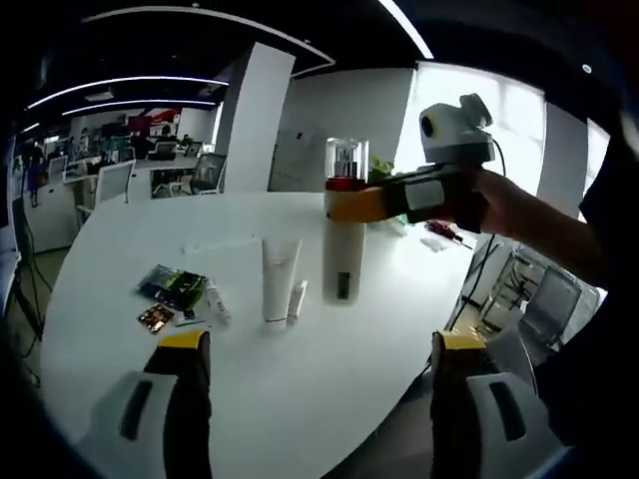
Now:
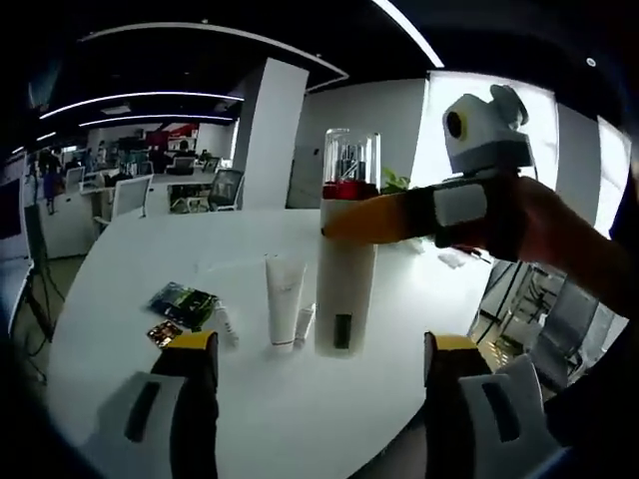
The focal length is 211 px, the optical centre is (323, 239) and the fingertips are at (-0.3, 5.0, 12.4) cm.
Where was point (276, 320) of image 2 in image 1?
[270, 296]
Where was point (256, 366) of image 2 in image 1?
[249, 343]
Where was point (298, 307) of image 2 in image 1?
[291, 283]
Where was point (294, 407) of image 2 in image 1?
[290, 384]
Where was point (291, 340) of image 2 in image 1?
[283, 317]
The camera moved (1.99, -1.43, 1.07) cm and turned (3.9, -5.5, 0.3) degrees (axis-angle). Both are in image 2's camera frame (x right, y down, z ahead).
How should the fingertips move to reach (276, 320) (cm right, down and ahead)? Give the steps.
In image 1: (270, 296)
Lens distortion: small
Corrected for the turn = (270, 296) rotated by (-3.9, 5.5, -0.3) degrees = (291, 311)
Parallax in x = 291 − 276 = 15 px
Pixels from centre = 291 − 323 = -32 px
Depth = (focal length × move right − pixels from centre × move ahead) / parallax = (211 × 1.99 − (-32) × 1.07) / 15 = (419.89 − (-34.24)) / 15 = 454.13 / 15 = 30.3 cm
Right of the camera ≈ -7.4 cm
Down from the camera ≈ 12.5 cm
Offset = (right, down, depth) − fingertips = (-7.4, 12.5, 30.3) − (-0.3, 5.0, 12.4) = (-7.1, 7.5, 17.9) cm
Between the fingers? no
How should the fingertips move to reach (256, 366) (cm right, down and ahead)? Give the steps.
In image 1: (249, 343)
Lens distortion: too large to triangulate
Depth ≈ 29.2 cm
Right of the camera ≈ -11.3 cm
Down from the camera ≈ 21.2 cm
Offset = (right, down, depth) − fingertips = (-11.3, 21.2, 29.2) − (-0.3, 5.0, 12.4) = (-11.0, 16.2, 16.8) cm
Between the fingers? no
